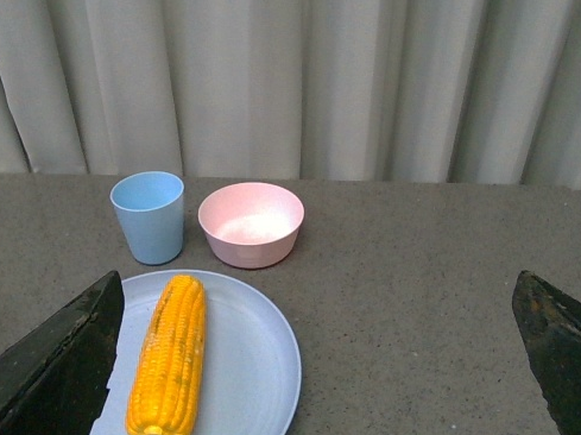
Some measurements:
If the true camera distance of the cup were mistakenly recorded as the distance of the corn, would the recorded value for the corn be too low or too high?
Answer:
too high
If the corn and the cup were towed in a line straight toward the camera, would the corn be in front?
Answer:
yes
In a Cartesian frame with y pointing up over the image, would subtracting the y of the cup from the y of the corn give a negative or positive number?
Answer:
negative
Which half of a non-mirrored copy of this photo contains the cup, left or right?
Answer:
left
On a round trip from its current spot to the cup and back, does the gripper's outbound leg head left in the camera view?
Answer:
yes
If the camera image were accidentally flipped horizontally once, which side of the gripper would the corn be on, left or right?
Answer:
right
